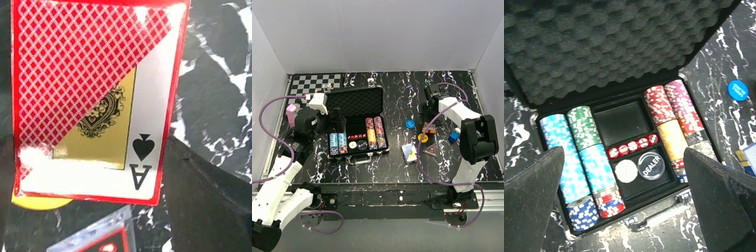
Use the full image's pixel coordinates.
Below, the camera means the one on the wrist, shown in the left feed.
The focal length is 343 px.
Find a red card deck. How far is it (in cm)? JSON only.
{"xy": [97, 88], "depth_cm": 13.2}
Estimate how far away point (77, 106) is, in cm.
13.5
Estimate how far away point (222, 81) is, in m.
0.176
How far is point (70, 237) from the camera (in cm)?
23.5
